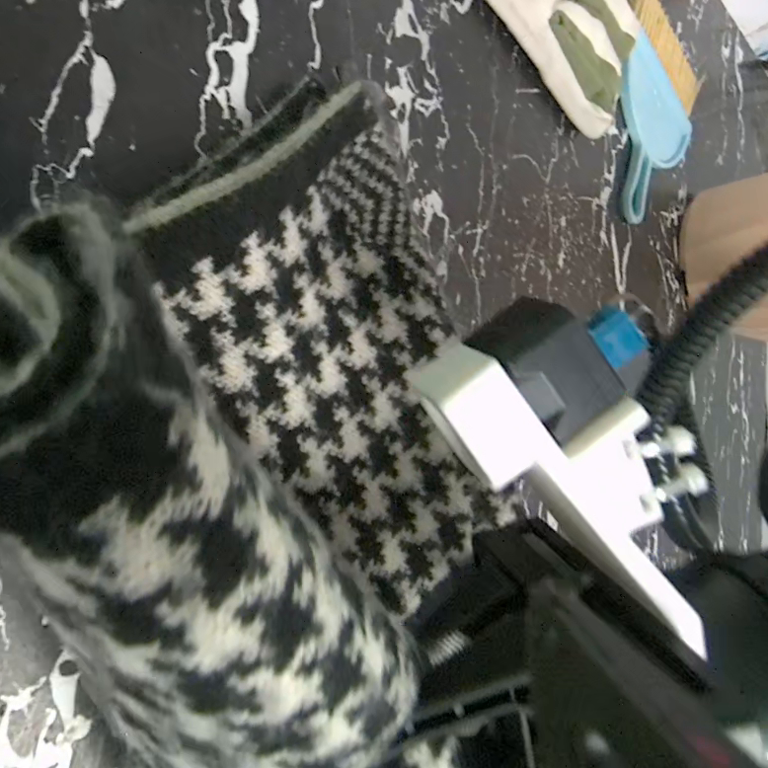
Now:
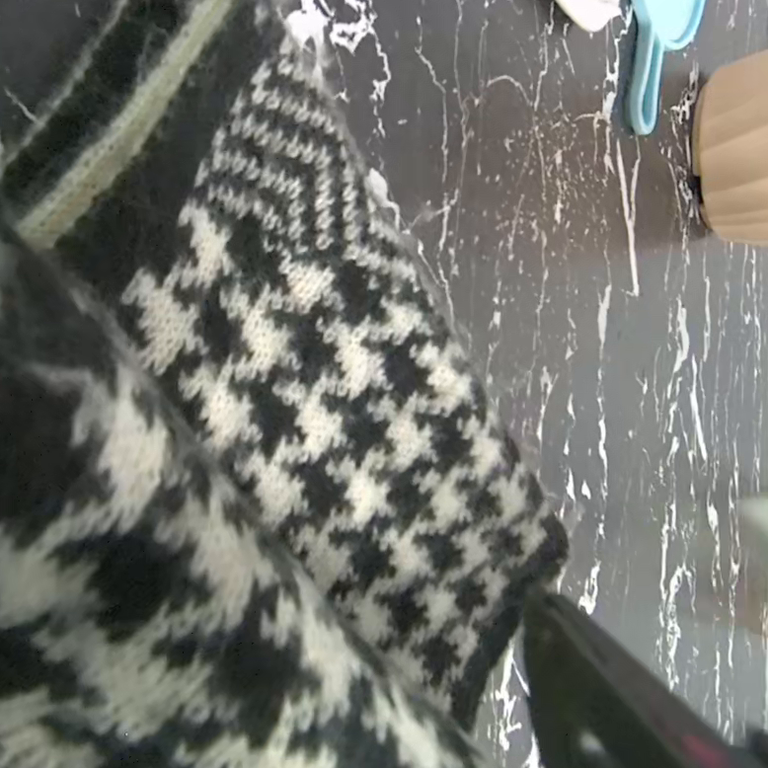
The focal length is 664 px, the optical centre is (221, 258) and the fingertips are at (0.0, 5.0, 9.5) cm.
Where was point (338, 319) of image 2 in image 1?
[382, 289]
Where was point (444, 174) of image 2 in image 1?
[480, 207]
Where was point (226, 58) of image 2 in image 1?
[346, 120]
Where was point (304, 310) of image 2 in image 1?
[364, 275]
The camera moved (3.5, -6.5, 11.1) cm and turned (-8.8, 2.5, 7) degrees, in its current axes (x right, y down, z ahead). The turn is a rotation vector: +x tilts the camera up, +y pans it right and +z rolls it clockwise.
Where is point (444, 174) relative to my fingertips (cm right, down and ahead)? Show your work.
In image 1: (480, 207)
Lens distortion: small
Corrected for the turn = (480, 207) rotated by (8.8, -2.5, -7) degrees = (439, 74)
Parallax in y = 74 − 174 = -100 px
Pixels from centre = 74 − 258 = -184 px
Depth = (focal length × move down − pixels from centre × move ahead) ÷ parallax = (664 × (-6.5) − (-184) × 11.1) ÷ (-100) = (-4316 − (-2042.4)) ÷ (-100) = -2273.6 ÷ (-100) = 22.7 cm
Right of the camera ≈ 7.7 cm
Down from the camera ≈ -2.7 cm
From the fingertips = (right, down, depth) − fingertips = (7.7, -2.7, 22.7) − (0.0, 5.0, 9.5) = (7.7, -7.7, 13.2) cm
Would the fingertips close on that exact spot? no
